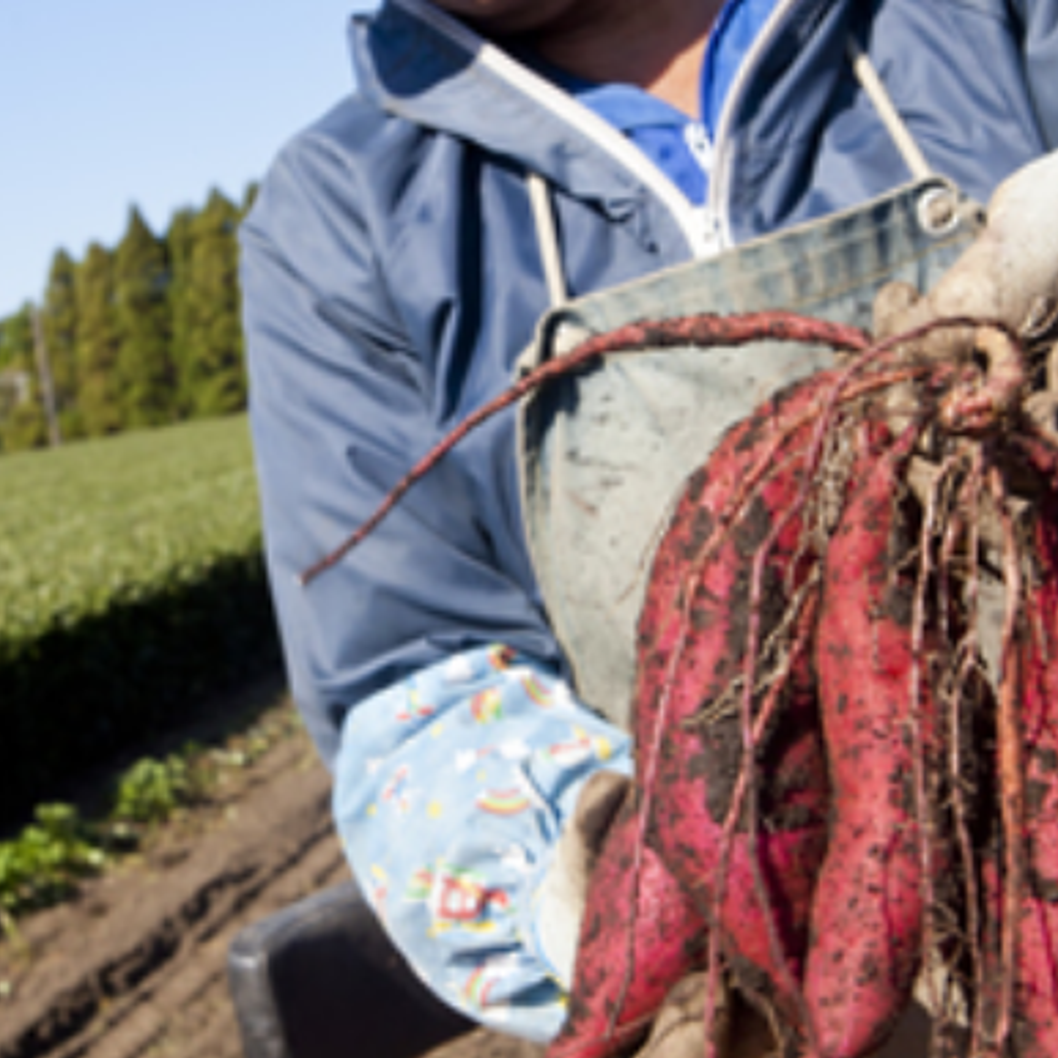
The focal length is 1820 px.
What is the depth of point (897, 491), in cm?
60.6
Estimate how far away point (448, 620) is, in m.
0.696
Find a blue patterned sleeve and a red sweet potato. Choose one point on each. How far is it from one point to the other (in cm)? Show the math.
Blue patterned sleeve: pixel (470, 823), depth ~ 65.7 cm
Red sweet potato: pixel (864, 793), depth ~ 61.1 cm
Gap across the image ~ 13.5 cm
Depth gap = 65.7 - 61.1 = 4.6 cm
Distance = sqrt(gap across the image**2 + depth gap**2) = sqrt(13.5**2 + 4.6**2) = 14.3 cm
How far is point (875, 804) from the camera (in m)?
0.608
